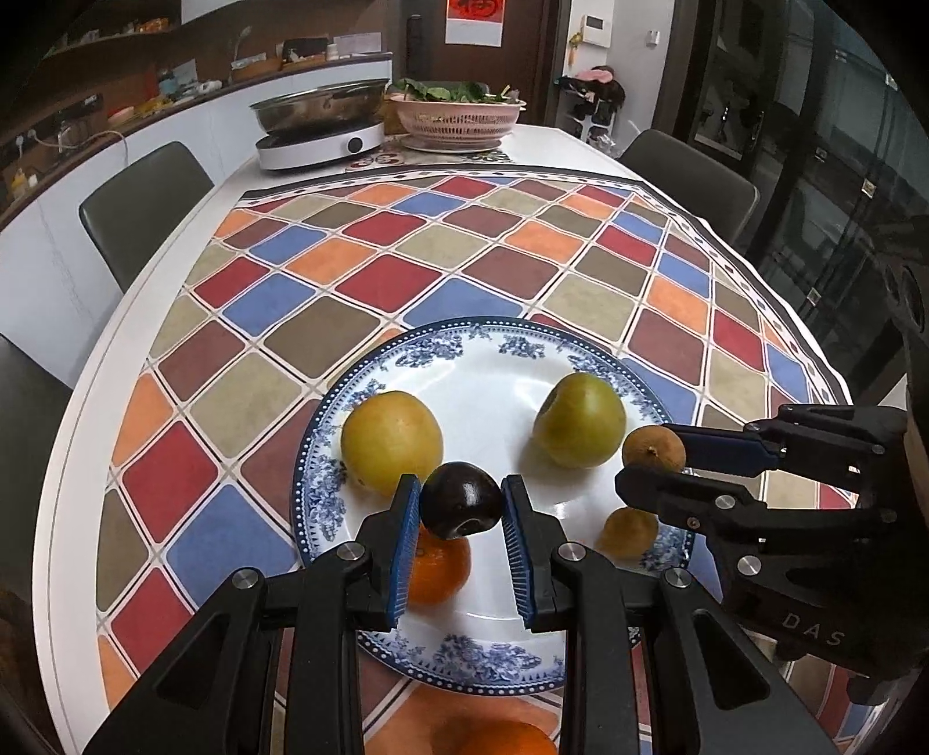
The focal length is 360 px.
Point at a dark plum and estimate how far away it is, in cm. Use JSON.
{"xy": [461, 507], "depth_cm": 10.8}
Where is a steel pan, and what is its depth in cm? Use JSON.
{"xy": [323, 124], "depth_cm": 43.4}
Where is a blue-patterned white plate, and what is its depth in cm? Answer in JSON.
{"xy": [464, 361], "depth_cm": 22.3}
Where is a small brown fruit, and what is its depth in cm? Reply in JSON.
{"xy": [630, 530], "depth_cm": 14.5}
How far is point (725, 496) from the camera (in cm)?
8.7
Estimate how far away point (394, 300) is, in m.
0.268
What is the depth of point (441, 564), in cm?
12.9
